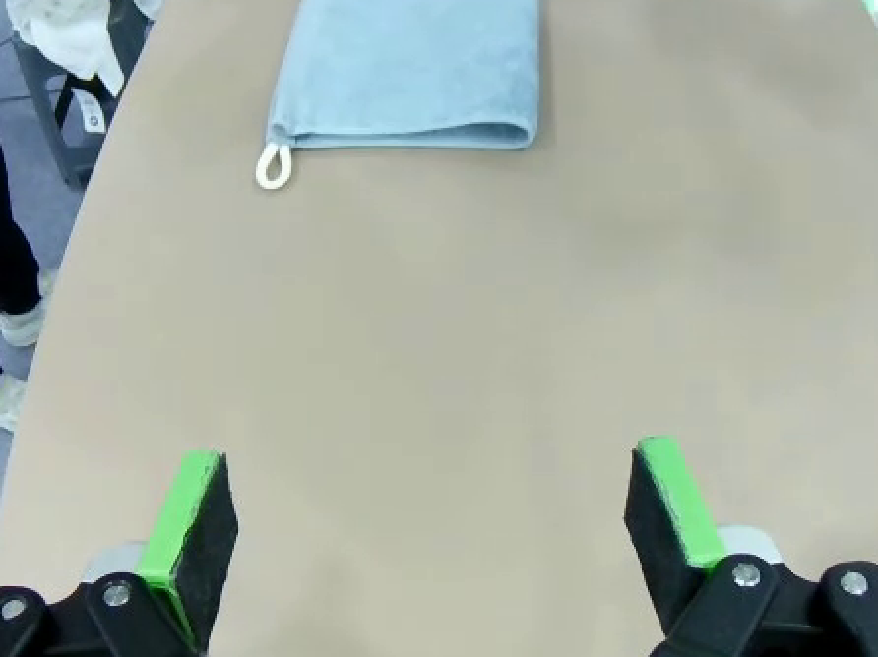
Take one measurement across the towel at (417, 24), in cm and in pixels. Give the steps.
Physical size: about 17.6 cm
Opposite edges: (294, 24), (538, 24)
Size in pixels = 538 - 294 = 244 px
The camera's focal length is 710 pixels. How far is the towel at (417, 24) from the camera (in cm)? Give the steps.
Distance from the camera = focal length * physical size / size in pixels = 710 * 17.6 / 244 = 51.2 cm
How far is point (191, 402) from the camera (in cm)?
34.9
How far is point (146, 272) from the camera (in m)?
0.391
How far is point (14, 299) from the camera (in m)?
1.165
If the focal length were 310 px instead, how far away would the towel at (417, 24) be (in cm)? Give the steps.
Distance from the camera = focal length * physical size / size in pixels = 310 * 17.6 / 244 = 22.4 cm
